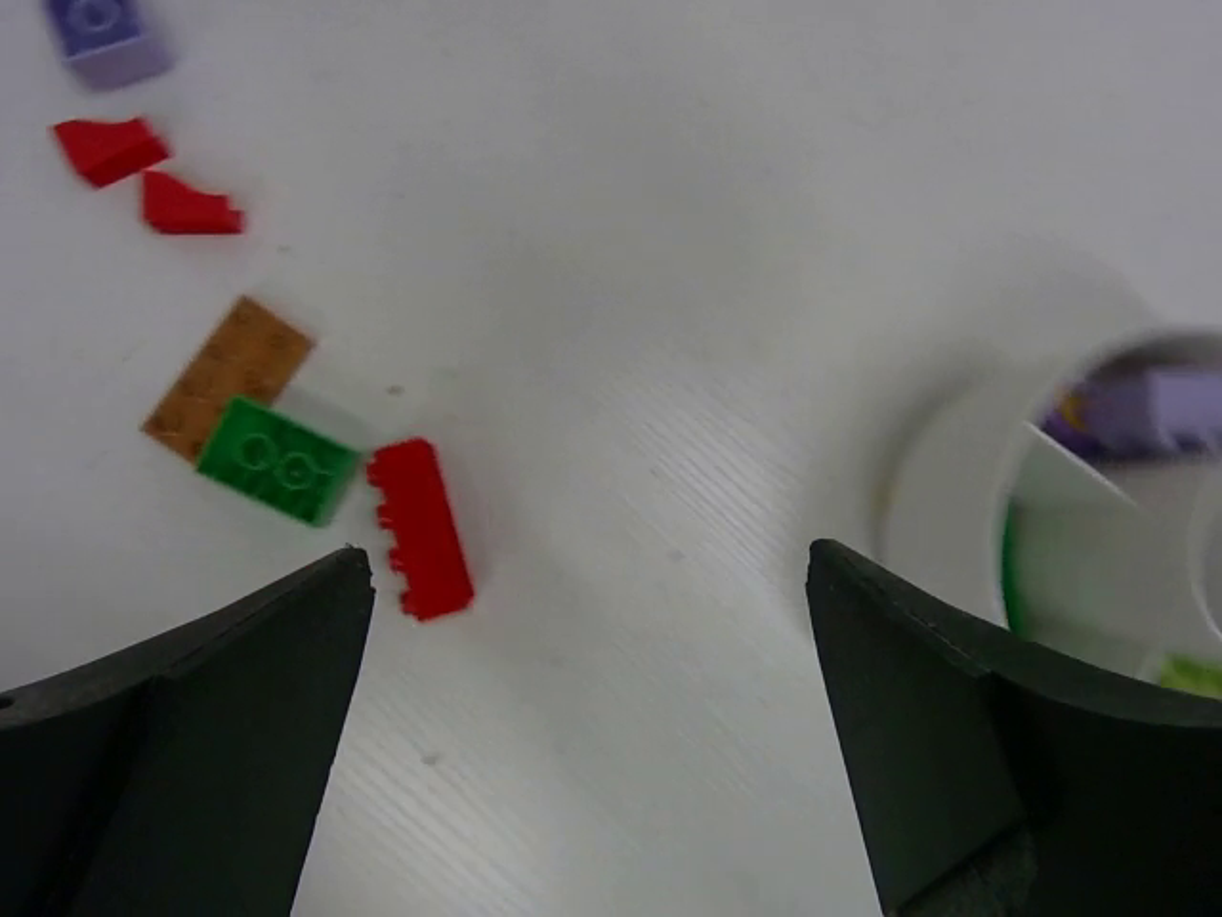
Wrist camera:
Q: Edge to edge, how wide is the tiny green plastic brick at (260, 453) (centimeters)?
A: About 3.1 centimeters.
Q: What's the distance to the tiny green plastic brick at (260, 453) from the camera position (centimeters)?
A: About 27.0 centimeters.
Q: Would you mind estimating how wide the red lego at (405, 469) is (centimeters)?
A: About 2.1 centimeters.
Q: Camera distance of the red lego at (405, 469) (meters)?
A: About 0.265 meters.
